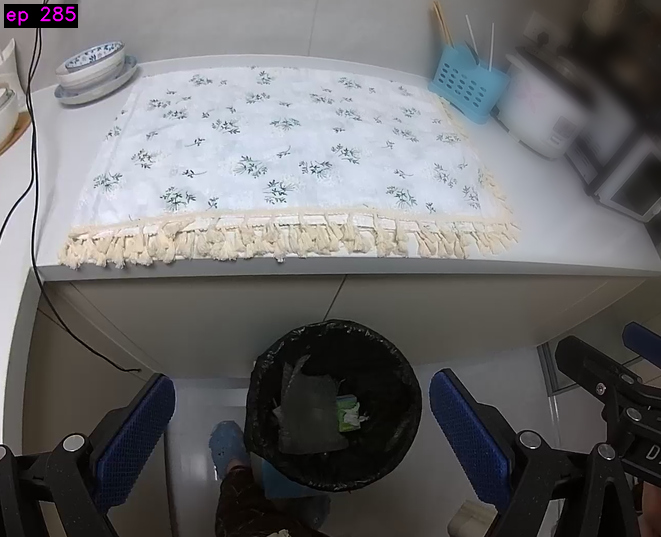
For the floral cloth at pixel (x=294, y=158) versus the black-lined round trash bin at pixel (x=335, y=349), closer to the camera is the floral cloth.
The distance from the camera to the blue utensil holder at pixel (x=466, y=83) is 0.566 m.
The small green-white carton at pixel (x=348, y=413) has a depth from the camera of 0.643 m.
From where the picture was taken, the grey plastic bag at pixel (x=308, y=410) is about 0.601 m away.
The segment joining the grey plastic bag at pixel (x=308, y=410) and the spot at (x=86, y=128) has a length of 0.690 m.
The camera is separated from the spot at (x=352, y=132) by 0.465 m.
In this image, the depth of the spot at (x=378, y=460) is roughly 0.453 m.
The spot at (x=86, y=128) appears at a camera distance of 0.390 m.
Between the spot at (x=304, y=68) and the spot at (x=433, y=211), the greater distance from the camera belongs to the spot at (x=304, y=68).
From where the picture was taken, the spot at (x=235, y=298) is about 0.439 m away.
